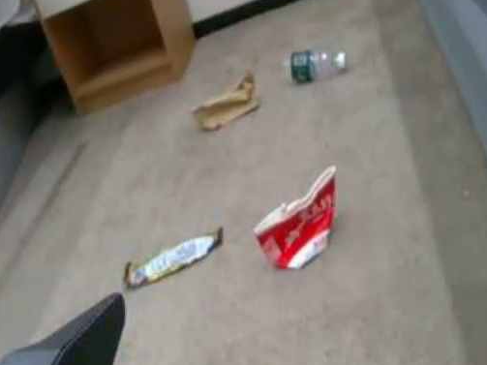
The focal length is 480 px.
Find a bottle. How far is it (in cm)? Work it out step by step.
Pixel: (310, 65)
Endpoints: (288, 69), (346, 60)
Apparent size = √((346 - 288)² + (69 - 60)²) = 59 px
Actual size ≈ 15.4 cm
Distance = focal length · actual size / apparent size = 480 · 15.4 / 59 = 125.3 cm
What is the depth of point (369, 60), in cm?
127.8
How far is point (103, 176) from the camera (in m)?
1.31
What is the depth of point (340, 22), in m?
1.52
